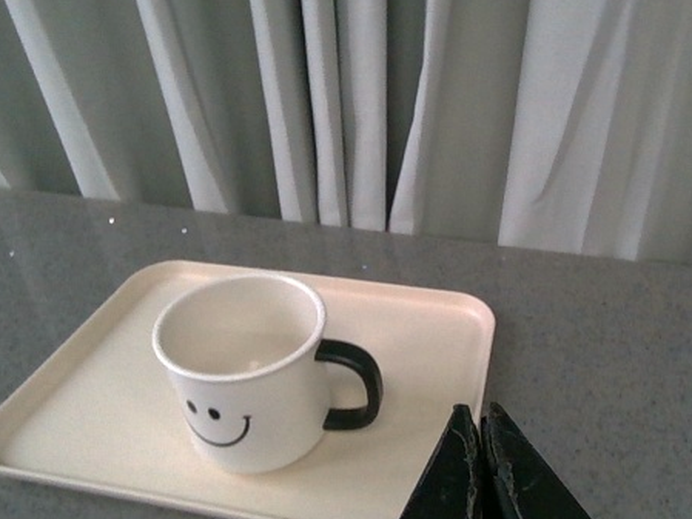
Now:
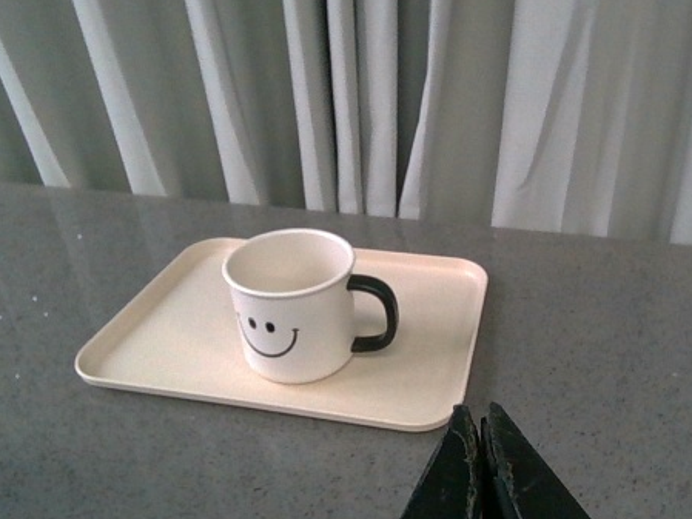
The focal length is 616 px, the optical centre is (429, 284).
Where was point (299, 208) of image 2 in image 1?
[274, 218]
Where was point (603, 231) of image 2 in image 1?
[632, 253]
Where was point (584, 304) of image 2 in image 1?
[612, 354]
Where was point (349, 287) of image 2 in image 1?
[318, 358]
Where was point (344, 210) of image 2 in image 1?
[326, 221]
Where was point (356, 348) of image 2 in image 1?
[330, 425]
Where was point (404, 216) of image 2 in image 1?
[396, 230]
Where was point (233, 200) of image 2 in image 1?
[197, 207]
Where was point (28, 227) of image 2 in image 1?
out of view
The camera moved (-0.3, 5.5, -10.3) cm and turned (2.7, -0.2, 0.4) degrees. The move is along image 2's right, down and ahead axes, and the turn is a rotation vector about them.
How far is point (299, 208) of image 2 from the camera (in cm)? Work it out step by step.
Match in image 1: (274, 218)
Lens distortion: small
Without the rotation = (274, 218) rotated by (-2.7, 0.2, -0.4) degrees = (277, 248)
Parallax in y = 248 - 208 = 40 px
Pixels from centre = 248 - 284 = -36 px
Depth = (focal length · move down - pixels from centre · move ahead) / parallax = (616 · 5.5 - (-36) · (-10.3)) / 40 = (3388 - 370.8) / 40 = 3017.2 / 40 = 75.4 cm
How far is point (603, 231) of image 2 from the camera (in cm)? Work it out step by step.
Match in image 1: (632, 253)
Lens distortion: small
Without the rotation = (632, 253) rotated by (-2.7, 0.2, -0.4) degrees = (634, 281)
Parallax in y = 281 - 231 = 50 px
Pixels from centre = 281 - 284 = -3 px
Depth = (focal length · move down - pixels from centre · move ahead) / parallax = (616 · 5.5 - (-3) · (-10.3)) / 50 = (3388 - 30.9) / 50 = 3357.1 / 50 = 67.1 cm
